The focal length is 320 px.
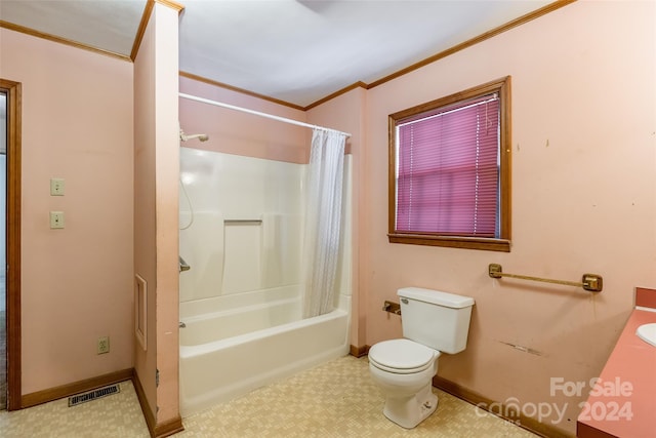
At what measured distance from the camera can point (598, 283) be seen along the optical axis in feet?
4.99

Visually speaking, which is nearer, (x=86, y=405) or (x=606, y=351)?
(x=606, y=351)

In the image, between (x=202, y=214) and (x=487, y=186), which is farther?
(x=202, y=214)

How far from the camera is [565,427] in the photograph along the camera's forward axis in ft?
5.31

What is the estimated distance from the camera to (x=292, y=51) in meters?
2.14

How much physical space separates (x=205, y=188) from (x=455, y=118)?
1.93 meters

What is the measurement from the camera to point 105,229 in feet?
7.02

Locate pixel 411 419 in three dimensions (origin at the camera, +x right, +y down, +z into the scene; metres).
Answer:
(0.47, 1.12, 1.77)

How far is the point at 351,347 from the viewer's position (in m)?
2.66

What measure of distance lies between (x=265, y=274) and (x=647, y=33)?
2.80m

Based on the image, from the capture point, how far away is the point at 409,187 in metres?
2.37

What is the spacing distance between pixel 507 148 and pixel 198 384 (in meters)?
2.26

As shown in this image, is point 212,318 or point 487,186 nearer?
point 487,186

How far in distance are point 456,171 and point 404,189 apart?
0.43 metres

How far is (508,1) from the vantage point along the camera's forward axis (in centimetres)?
164

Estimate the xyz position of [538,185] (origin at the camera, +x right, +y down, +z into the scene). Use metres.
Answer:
(1.15, -0.18, 1.72)

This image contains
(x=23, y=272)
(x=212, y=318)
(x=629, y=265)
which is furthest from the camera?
(x=212, y=318)

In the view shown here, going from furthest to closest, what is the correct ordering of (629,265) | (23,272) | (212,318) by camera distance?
(212,318) > (23,272) > (629,265)

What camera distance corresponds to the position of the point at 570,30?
161cm

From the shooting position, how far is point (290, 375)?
7.41 feet

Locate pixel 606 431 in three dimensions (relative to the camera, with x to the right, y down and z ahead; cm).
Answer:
(49, 38, 56)

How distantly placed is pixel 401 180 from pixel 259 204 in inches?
49.4

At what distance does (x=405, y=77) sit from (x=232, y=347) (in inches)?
88.4
